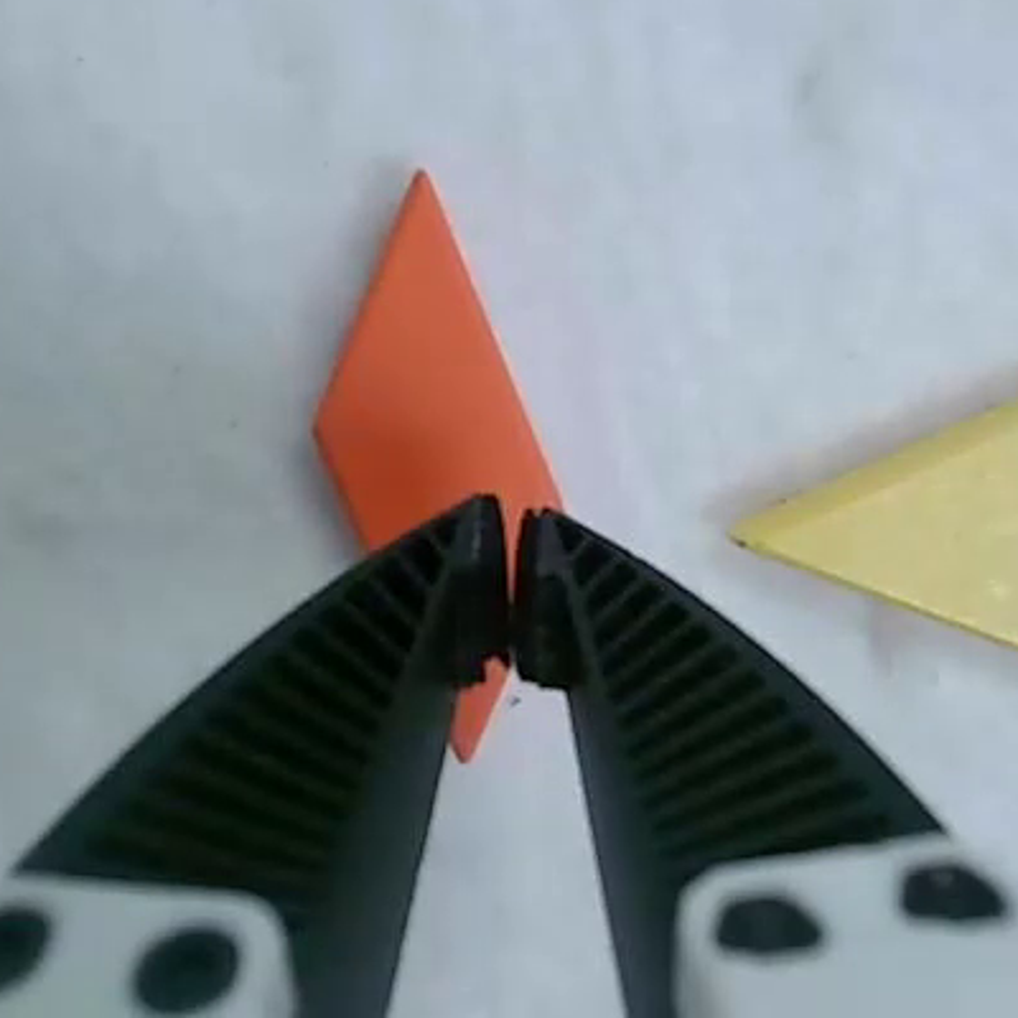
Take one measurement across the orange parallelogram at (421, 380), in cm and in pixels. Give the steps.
True span ≈ 2.6 cm
Endpoints: (314, 424), (500, 349)
Span in pixels = √((500 − 314)² + (424 − 349)²) = 201 px
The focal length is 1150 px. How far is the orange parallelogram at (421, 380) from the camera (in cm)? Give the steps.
Distance = focal length × true span / span in pixels = 1150 × 2.6 / 201 = 14.9 cm
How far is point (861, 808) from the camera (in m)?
0.088
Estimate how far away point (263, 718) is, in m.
0.096
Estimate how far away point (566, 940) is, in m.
0.167
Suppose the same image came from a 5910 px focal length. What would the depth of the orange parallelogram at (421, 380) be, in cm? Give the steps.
Distance = focal length × true span / span in pixels = 5910 × 2.6 / 201 = 76.4 cm
